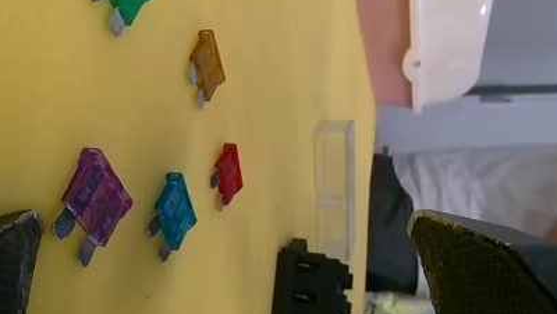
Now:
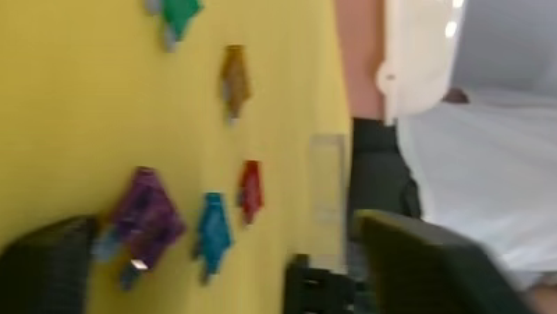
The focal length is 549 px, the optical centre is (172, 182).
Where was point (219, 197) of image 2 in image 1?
[180, 177]
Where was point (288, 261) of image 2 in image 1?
[282, 245]
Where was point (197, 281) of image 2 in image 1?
[153, 256]
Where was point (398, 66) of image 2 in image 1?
[423, 52]
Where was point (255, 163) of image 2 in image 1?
[231, 146]
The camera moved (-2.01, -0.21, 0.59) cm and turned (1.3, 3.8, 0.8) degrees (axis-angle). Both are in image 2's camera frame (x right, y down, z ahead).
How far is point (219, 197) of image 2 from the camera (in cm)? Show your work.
In image 1: (180, 177)
Lens distortion: small
Without the rotation = (180, 177) rotated by (-1.3, -3.8, -0.8) degrees = (144, 190)
Shift in x = 144 − 219 = -75 px
Pixels from centre = 144 − 172 = -28 px
Depth = (focal length × move right − pixels from centre × move ahead) ÷ shift = (549 × (-2.01) − (-28) × 0.59) ÷ (-75) = (-1103.49 − (-16.52)) ÷ (-75) = -1086.97 ÷ (-75) = 14.5 cm
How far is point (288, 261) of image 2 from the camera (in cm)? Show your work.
In image 1: (282, 245)
Lens distortion: small
Without the rotation = (282, 245) rotated by (-1.3, -3.8, -0.8) degrees = (246, 256)
Shift in x = 246 − 288 = -42 px
Pixels from centre = 246 − 172 = 74 px
Depth = (focal length × move right − pixels from centre × move ahead) ÷ shift = (549 × (-2.01) − 74 × 0.59) ÷ (-42) = (-1103.49 − 43.66) ÷ (-42) = -1147.15 ÷ (-42) = 27.3 cm
